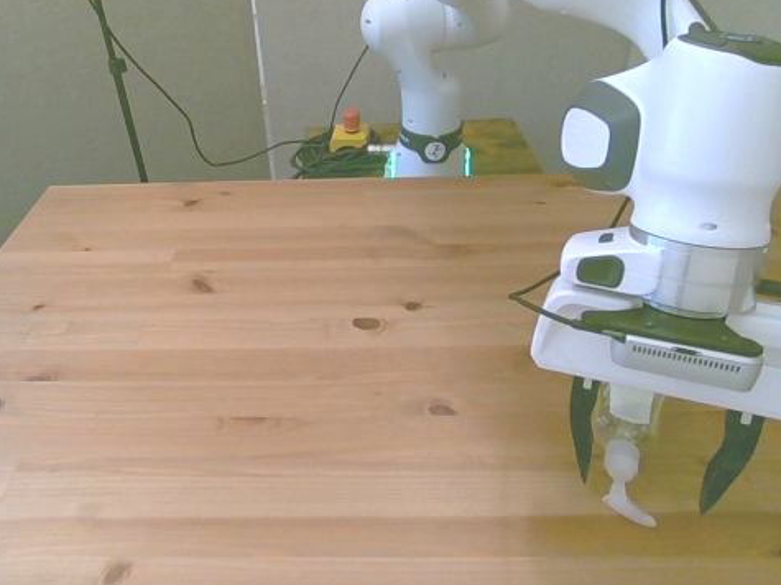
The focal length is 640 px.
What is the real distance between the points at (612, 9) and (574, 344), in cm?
32.4
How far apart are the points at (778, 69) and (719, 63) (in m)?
0.032
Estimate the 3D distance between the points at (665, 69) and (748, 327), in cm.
18.4
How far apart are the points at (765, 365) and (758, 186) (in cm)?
13.0
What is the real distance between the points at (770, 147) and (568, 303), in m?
0.166
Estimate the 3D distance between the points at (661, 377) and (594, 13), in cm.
34.6
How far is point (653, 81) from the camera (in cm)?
43.9
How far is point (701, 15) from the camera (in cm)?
56.1
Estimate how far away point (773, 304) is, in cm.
44.0
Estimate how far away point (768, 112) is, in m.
0.386
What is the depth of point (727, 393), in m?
0.453
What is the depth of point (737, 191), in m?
0.401
